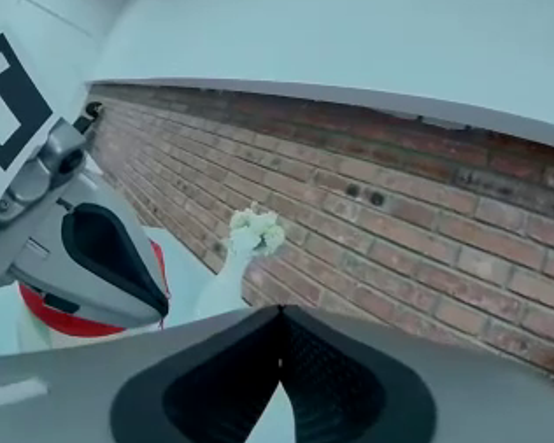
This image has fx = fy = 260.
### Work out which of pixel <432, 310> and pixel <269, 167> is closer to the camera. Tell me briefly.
Going with pixel <432, 310>.

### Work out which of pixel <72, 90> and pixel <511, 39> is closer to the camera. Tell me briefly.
Going with pixel <511, 39>.

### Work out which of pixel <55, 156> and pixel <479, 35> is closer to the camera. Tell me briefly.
Going with pixel <55, 156>.

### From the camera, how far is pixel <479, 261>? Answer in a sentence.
It's about 49.1 centimetres away.

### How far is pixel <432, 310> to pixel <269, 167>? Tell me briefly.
Close to 63.7 centimetres.

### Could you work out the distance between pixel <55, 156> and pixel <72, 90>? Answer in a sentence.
That's roughly 428.4 centimetres.

